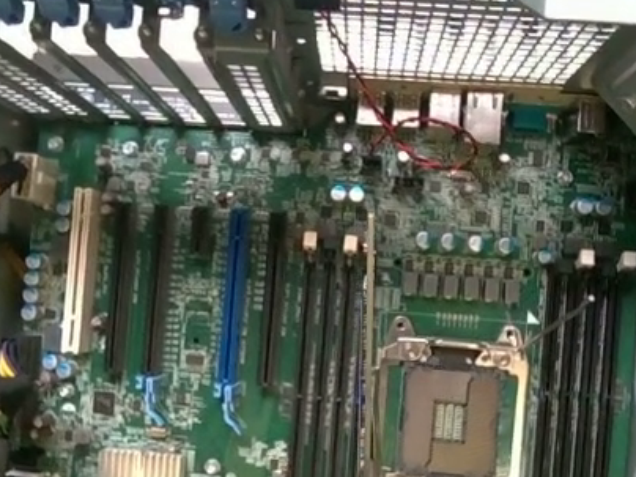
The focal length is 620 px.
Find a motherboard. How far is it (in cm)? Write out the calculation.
Location: (287, 328)
Edge pixels: (42, 385), (632, 347)
Apparent size = √((632 − 42)² + (385 − 347)²) = 591 px
True size ≈ 31.0 cm
Depth = focal length × true size / apparent size = 620 × 31.0 / 591 = 32.5 cm
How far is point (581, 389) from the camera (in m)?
0.31
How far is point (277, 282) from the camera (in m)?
0.32
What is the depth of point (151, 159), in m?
0.33
